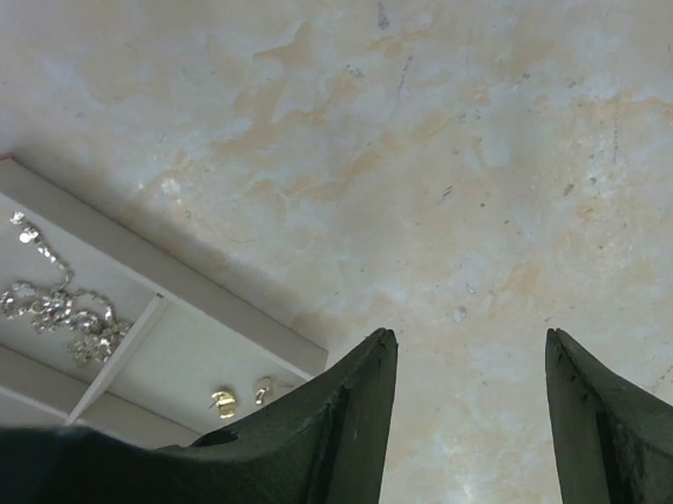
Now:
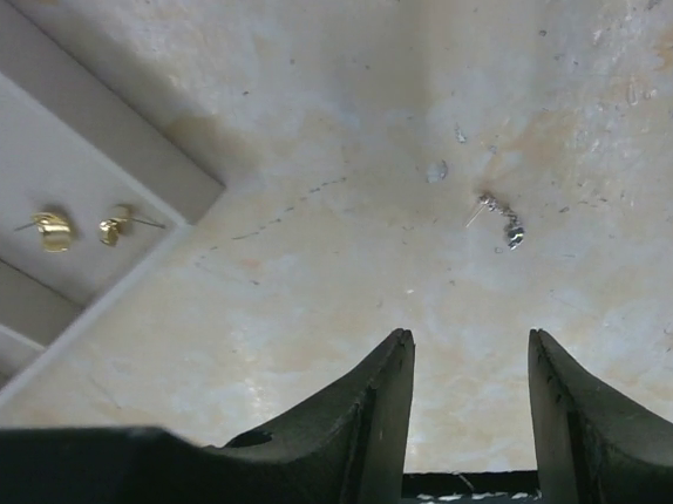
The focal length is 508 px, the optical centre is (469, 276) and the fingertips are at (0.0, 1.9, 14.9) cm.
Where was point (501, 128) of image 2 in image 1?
[494, 279]
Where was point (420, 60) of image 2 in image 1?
[437, 253]
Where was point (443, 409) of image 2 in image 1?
[498, 479]
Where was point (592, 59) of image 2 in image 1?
[540, 228]
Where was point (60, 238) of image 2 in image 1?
[229, 407]
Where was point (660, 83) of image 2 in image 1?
[586, 232]
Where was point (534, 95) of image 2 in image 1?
[510, 256]
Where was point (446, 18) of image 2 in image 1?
[448, 227]
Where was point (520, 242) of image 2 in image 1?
[524, 346]
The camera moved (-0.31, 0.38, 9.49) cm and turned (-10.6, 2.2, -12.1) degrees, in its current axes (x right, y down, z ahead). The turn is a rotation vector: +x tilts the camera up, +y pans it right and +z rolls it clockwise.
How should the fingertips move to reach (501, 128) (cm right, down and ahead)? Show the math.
Same point in image 1: (494, 279)
Lens distortion: small
With the camera's turn undone = (494, 279) rotated by (10.6, -2.2, 12.1) degrees = (484, 188)
Parallax in y = 188 − 128 = 60 px
Pixels from centre = 188 − 276 = -88 px
Depth = (focal length × move down − pixels from centre × move ahead) / parallax = (508 × 0.38 − (-88) × 9.49) / 60 = (193.04 − (-835.12)) / 60 = 1028.16 / 60 = 17.1 cm
Right of the camera = (x − centre x) × depth / focal length = (501 − 469) × 17.1 / 508 = 1.1 cm
Down from the camera = (y − centre y) × depth / focal length = (128 − 276) × 17.1 / 508 = -5.0 cm
Offset = (right, down, depth) − fingertips = (1.1, -5.0, 17.1) − (0.0, 1.9, 14.9) = (1.1, -6.9, 2.2) cm
Is that point where the fingertips would close? no
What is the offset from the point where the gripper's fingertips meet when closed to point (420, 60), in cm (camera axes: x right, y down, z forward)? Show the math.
Same point in image 1: (437, 253)
Lens distortion: small
With the camera's turn undone = (437, 253) rotated by (10.6, -2.2, 12.1) degrees = (432, 149)
Parallax in y = 149 − 60 = 89 px
Pixels from centre = 149 − 276 = -127 px
Depth = (focal length × move down − pixels from centre × move ahead) / parallax = (508 × 0.38 − (-127) × 9.49) / 89 = (193.04 − (-1205.23)) / 89 = 1398.27 / 89 = 15.7 cm
Right of the camera = (x − centre x) × depth / focal length = (420 − 469) × 15.7 / 508 = -1.5 cm
Down from the camera = (y − centre y) × depth / focal length = (60 − 276) × 15.7 / 508 = -6.7 cm
Offset = (right, down, depth) − fingertips = (-1.5, -6.7, 15.7) − (0.0, 1.9, 14.9) = (-1.5, -8.6, 0.8) cm
Is that point where the fingertips would close? no
